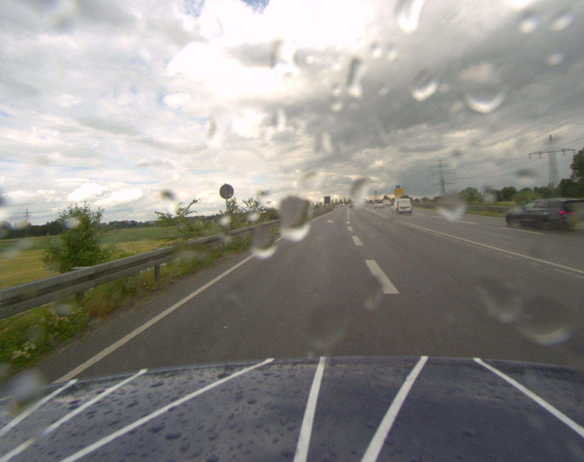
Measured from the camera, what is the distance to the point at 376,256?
8.98 meters

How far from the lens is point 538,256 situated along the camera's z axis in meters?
7.78

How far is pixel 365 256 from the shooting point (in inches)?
361

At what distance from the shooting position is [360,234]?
1522 centimetres

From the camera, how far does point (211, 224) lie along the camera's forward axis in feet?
83.1

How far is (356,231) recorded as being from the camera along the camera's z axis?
16872mm

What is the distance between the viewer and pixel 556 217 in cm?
1161

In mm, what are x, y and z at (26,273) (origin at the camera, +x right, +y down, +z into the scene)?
(-25458, 3942, 32551)

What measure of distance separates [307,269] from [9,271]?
136 feet

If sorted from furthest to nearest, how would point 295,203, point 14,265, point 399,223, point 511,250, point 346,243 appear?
point 295,203
point 14,265
point 399,223
point 346,243
point 511,250

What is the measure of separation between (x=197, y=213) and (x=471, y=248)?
20.7m

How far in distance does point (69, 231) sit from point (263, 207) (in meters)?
30.4

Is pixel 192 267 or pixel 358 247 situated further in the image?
pixel 358 247

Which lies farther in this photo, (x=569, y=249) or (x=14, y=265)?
(x=14, y=265)

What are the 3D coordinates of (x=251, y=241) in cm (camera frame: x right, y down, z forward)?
(-165, 42, 1316)

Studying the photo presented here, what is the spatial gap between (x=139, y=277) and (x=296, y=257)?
184 inches

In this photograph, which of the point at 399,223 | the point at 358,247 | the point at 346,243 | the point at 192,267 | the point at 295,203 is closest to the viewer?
the point at 192,267

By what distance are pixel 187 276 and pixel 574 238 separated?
44.0 feet

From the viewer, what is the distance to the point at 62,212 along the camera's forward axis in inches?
599

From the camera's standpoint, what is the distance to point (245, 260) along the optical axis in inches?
375

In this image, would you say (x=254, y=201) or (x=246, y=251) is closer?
(x=246, y=251)

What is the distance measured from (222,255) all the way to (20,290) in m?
23.4

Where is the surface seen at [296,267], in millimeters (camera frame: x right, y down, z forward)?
(153, 942, 8103)
